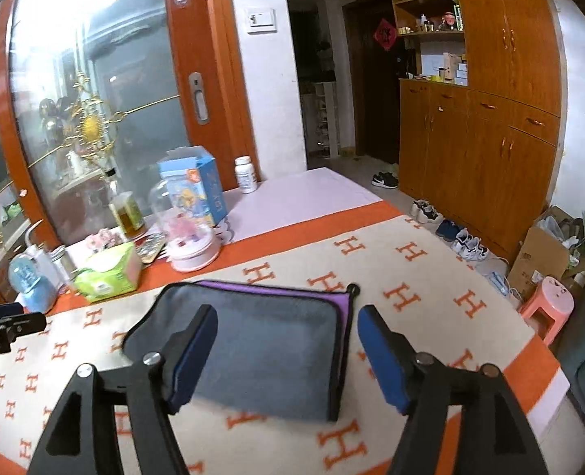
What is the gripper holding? The gripper isn't holding anything.
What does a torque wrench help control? It helps control how tightly a bolt or nut is fastened.
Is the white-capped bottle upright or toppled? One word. Upright
For this image, determine the depth of the blue box at pixel x=196, y=194. Give it in inches. Reply in plain English. 21.0 inches from the camera.
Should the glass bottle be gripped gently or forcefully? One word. Gently
what is distance of the spot at x=394, y=64 to the camera
Give it in inches. Reply in plain English. Roughly 82.1 inches.
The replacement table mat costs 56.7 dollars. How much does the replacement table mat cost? The replacement table mat costs 56.7 dollars.
